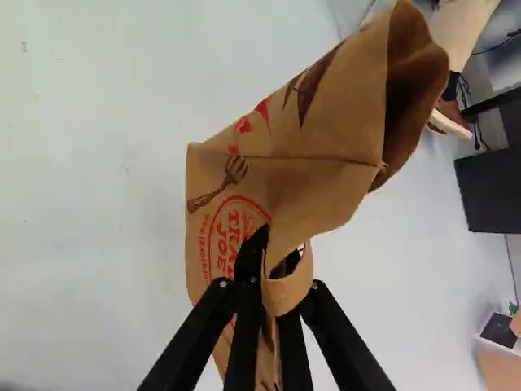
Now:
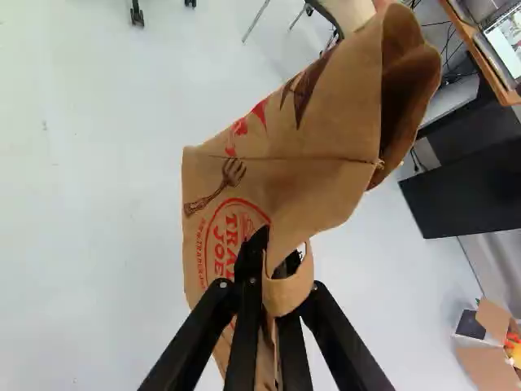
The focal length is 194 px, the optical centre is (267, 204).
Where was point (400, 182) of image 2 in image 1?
[457, 161]
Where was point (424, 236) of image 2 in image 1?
[470, 228]
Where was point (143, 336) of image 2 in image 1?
[138, 309]
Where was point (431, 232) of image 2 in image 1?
[477, 225]
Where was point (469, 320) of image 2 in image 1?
[498, 325]
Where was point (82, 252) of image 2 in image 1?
[68, 208]
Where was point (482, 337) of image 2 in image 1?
[511, 346]
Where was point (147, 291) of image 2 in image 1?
[144, 260]
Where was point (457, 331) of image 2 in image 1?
[481, 335]
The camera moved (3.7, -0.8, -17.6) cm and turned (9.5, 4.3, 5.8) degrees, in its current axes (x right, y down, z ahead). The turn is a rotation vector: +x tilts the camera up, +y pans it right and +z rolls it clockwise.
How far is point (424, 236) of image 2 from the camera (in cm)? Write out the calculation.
Match in image 1: (470, 228)
Lens distortion: too large to triangulate
Depth ~ 143.4 cm
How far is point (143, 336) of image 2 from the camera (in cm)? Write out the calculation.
Match in image 1: (138, 309)
Lens distortion: small
Corrected for the turn = (138, 309) rotated by (-9.5, -4.3, -5.8) degrees = (113, 380)
Disparity in y = 380 - 336 = 44 px
Pixels from centre = 380 - 204 = 176 px
Depth = (focal length * move down - pixels from centre * move ahead) / disparity = (194 * (-0.8) - 176 * (-17.6)) / 44 = (-155.2 - (-3097.6)) / 44 = 2942.4 / 44 = 66.9 cm
